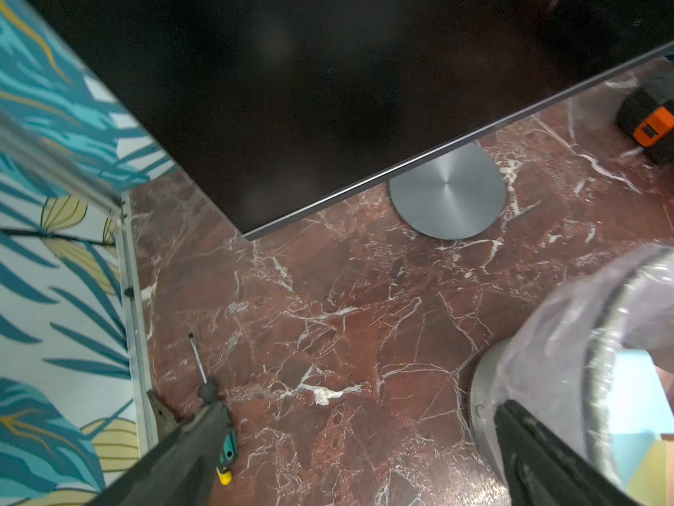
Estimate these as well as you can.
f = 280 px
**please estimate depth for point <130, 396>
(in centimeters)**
47.2

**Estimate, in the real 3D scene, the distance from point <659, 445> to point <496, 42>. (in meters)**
0.354

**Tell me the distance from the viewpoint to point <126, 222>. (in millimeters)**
557

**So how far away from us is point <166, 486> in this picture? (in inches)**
2.8

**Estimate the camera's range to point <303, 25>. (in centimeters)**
15.1

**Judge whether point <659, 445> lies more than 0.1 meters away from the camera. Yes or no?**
Yes.

